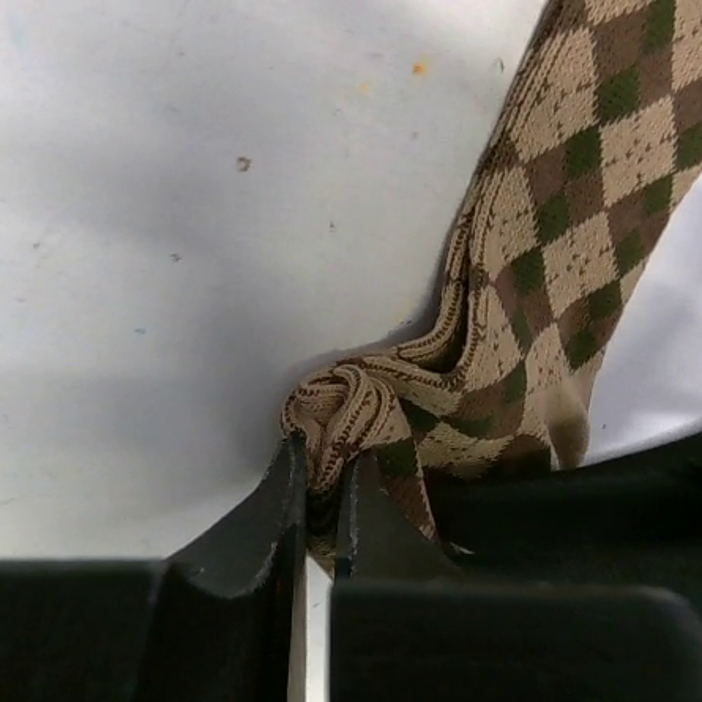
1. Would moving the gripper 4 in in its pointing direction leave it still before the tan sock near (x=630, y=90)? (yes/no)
no
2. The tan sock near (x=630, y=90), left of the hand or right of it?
right
